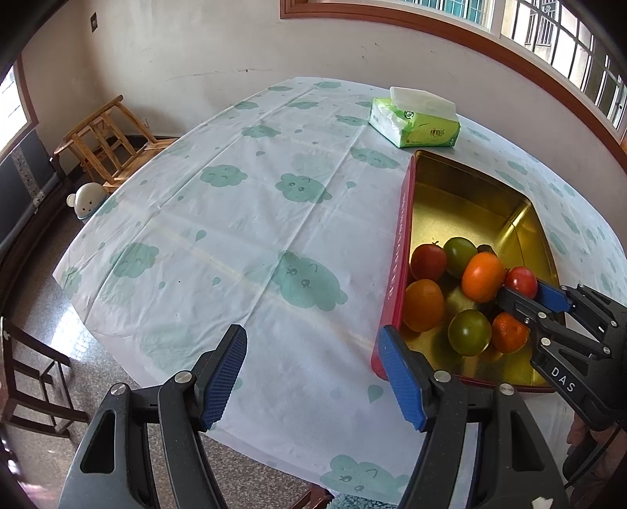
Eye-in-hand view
Is it pixel 182,94 or pixel 448,309 that's farther from the camera? Answer: pixel 182,94
Q: distance between pixel 169,106 and pixel 182,94? Answer: 0.188 m
For this image, determine the depth of pixel 211,318. Answer: 0.178 m
